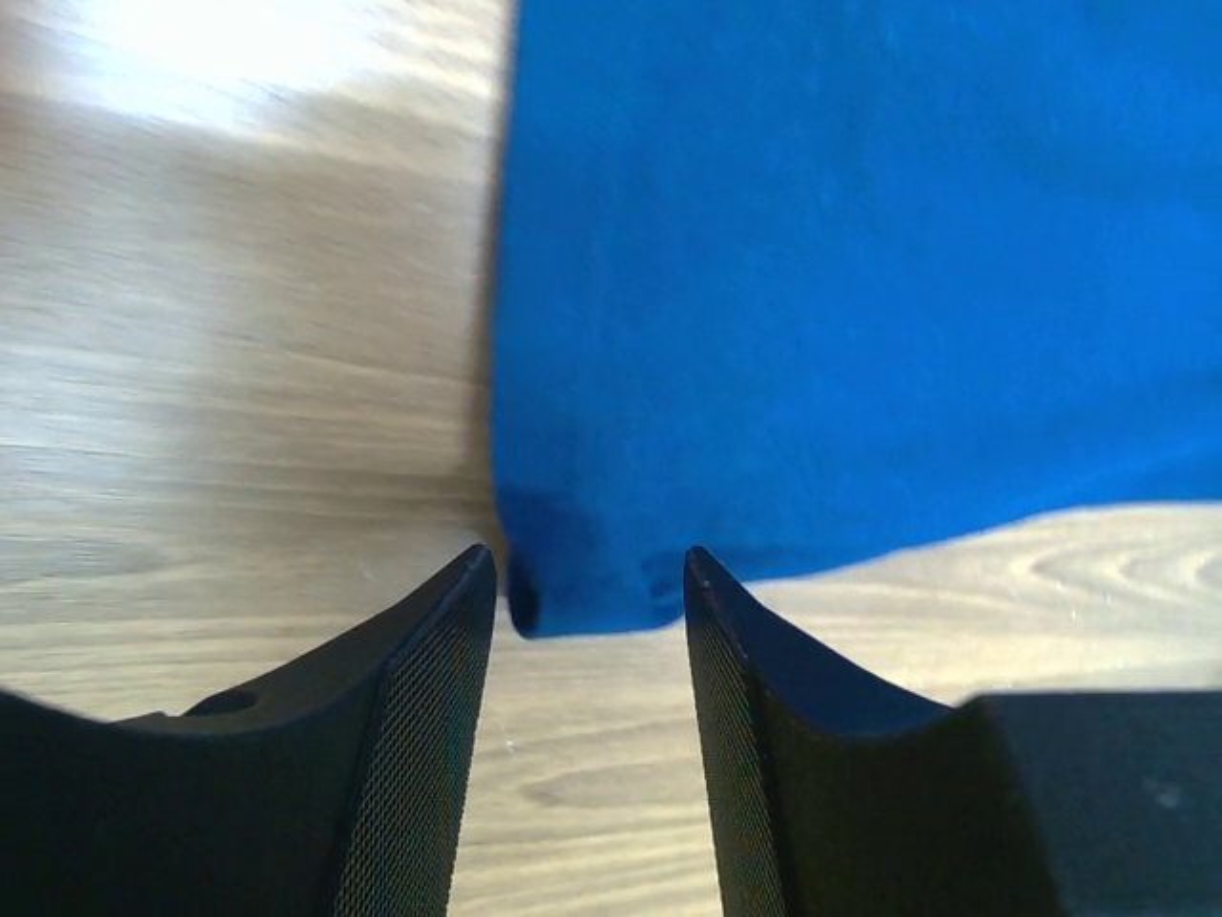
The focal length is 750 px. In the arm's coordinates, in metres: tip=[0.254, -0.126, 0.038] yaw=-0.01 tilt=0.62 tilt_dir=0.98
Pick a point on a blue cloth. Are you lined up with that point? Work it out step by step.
Blue cloth: pixel (860, 272)
Where the gripper would land if lowered straight down: (545, 510)
Gap right in the image: about 0.079 m
Gap up in the image: about 0.051 m
Image right, in the arm's axes = (cos(yaw), sin(yaw)) = (cos(-0.01), sin(-0.01)) = (1.000, -0.010)
Image up, in the arm's axes = (-sin(yaw), cos(yaw)) = (0.010, 1.000)
Move = gap right * image right + gap up * image up = 0.079 * (1.000, -0.010) + 0.051 * (0.010, 1.000) = (0.080, 0.050) m
Goal = tip + move = (0.254, -0.126) + (0.080, 0.050) = (0.334, -0.076) m
Distance to move = sqrt(0.080^2 + 0.050^2) = 0.094 m
Lined up (within 0.02 m)? 0.094 >= 0.02, so no
